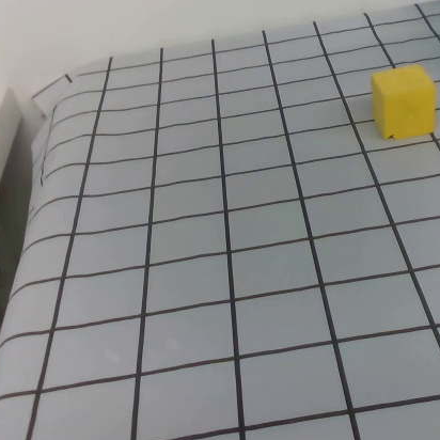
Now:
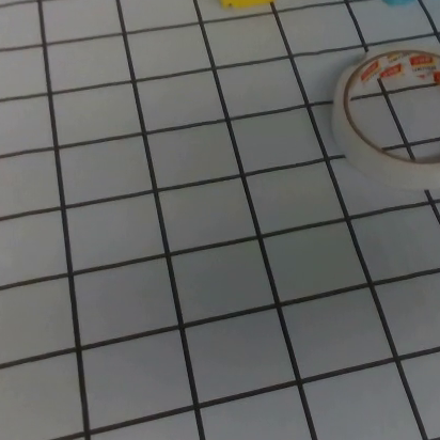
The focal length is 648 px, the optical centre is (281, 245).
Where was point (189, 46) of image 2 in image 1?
[353, 170]
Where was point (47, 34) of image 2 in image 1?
[226, 169]
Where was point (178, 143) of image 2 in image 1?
[345, 245]
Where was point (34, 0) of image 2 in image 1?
[216, 145]
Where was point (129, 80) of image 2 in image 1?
[297, 198]
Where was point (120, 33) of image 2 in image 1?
[289, 164]
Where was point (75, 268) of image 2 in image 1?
[243, 353]
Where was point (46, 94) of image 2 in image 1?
[222, 211]
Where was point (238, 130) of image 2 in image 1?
[403, 233]
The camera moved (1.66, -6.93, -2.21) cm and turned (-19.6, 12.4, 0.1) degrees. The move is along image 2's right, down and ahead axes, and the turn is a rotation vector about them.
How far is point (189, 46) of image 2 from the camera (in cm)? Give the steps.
In image 1: (353, 170)
Lens distortion: small
Corrected for the turn = (353, 170) rotated by (19.6, -12.4, -0.1) degrees = (211, -75)
Parallax in y = -75 - 46 = -121 px
Pixels from centre = -75 - 245 = -320 px
Depth = (focal length × move down - pixels from centre × move ahead) / parallax = (648 × (-6.93) - (-320) × (-2.21)) / (-121) = (-4490.64 - 707.2) / (-121) = -5197.84 / (-121) = 43.0 cm
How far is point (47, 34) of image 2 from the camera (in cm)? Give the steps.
In image 1: (226, 169)
Lens distortion: small
Corrected for the turn = (226, 169) rotated by (19.6, -12.4, -0.1) degrees = (63, -86)
Parallax in y = -86 - 34 = -120 px
Pixels from centre = -86 - 245 = -331 px
Depth = (focal length × move down - pixels from centre × move ahead) / parallax = (648 × (-6.93) - (-331) × (-2.21)) / (-120) = (-4490.64 - 731.51) / (-120) = -5222.15 / (-120) = 43.5 cm
